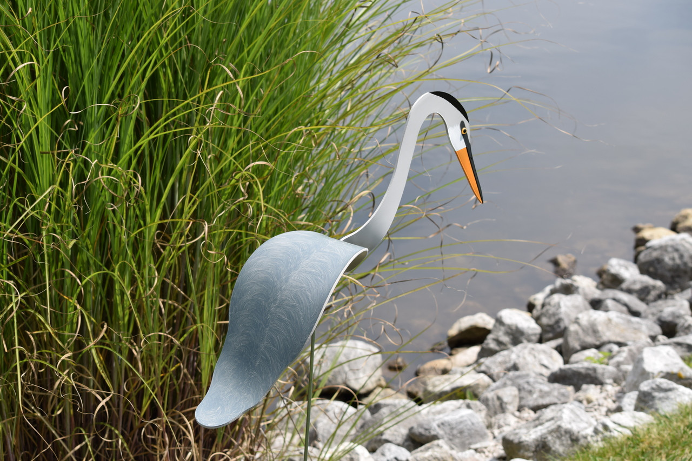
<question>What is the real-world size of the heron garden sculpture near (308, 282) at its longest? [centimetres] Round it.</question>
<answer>74 centimetres</answer>
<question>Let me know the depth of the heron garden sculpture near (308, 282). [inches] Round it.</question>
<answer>58 inches</answer>
